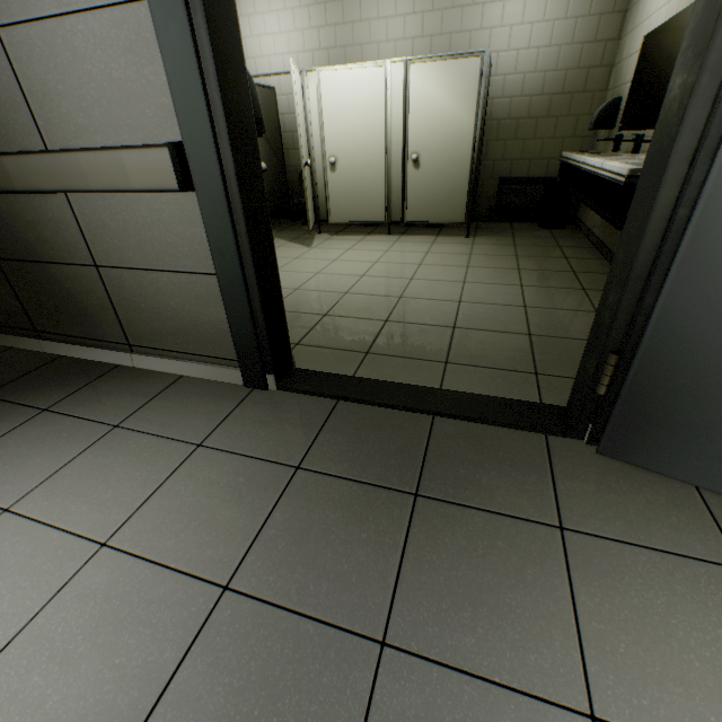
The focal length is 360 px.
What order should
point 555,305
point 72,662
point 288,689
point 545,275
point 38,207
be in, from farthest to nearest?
point 545,275
point 555,305
point 38,207
point 72,662
point 288,689

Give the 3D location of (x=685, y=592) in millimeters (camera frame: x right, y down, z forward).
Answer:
(945, 675, 1052)

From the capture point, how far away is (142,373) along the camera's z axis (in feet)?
7.27

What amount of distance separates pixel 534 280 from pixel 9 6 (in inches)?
143

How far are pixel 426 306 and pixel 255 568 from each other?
2.28 metres

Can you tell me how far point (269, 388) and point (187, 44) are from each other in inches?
57.9

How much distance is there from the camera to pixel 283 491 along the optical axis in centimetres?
142

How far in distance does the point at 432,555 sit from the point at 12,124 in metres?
2.59

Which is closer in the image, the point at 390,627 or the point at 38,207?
the point at 390,627

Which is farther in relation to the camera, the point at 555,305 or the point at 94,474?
the point at 555,305

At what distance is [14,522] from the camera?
134 cm

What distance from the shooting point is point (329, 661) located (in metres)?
0.95

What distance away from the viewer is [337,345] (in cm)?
243

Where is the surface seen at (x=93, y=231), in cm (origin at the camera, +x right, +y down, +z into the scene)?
(-138, -67, 186)

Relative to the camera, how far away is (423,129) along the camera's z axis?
174 inches

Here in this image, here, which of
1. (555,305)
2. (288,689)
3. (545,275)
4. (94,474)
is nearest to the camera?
(288,689)

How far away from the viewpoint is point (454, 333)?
2.51m

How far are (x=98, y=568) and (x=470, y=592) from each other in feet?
3.92

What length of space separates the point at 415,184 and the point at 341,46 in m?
2.49

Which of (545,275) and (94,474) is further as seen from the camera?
(545,275)

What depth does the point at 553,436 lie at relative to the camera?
1620 mm

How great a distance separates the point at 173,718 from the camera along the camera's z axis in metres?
0.86

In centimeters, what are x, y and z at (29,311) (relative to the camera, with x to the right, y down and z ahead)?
(-217, -32, 237)
